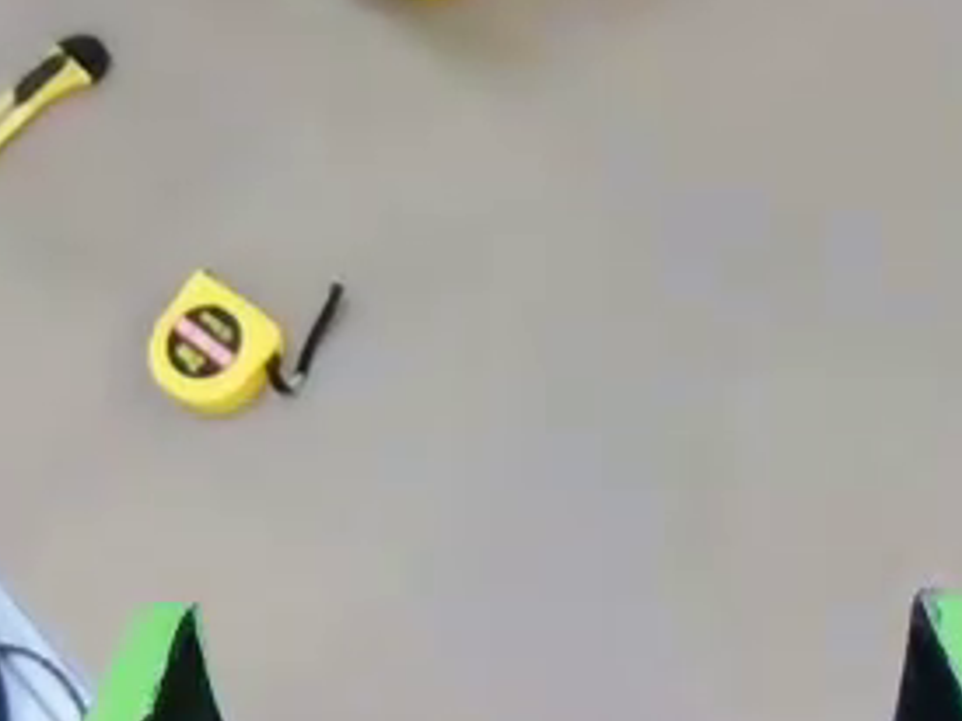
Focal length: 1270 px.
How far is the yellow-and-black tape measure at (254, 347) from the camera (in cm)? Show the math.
Physical size ≈ 7.7 cm
Opposite edges: (156, 337), (313, 353)
Size in pixels = √((313 - 156)² + (353 - 337)²) = 158 px
Depth = focal length × physical size / size in pixels = 1270 × 7.7 / 158 = 61.9 cm
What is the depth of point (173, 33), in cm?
69.6
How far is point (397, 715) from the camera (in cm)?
53.5
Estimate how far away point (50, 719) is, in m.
0.67
